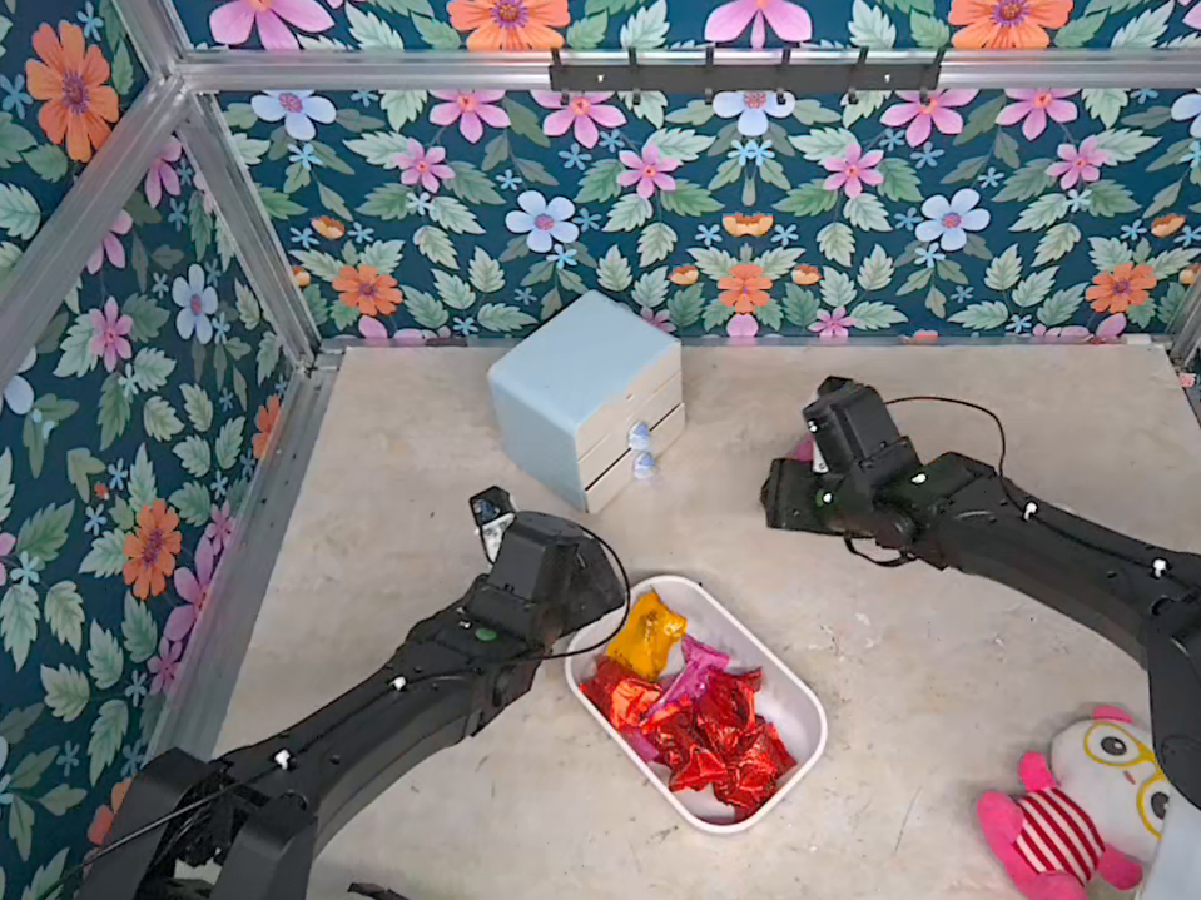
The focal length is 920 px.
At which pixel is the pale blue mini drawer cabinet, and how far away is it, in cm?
(595, 393), 97.8 cm
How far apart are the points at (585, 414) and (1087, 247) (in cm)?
67.7
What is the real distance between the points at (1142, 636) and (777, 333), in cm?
79.4
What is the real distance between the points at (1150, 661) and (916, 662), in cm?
45.6
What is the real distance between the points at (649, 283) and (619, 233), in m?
0.082
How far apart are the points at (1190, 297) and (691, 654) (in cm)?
81.8
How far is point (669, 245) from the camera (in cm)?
115.1
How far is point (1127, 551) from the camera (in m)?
0.555
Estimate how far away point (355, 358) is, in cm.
121.6
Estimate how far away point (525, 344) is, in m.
1.009
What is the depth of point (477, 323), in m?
1.239
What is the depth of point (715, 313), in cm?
123.4
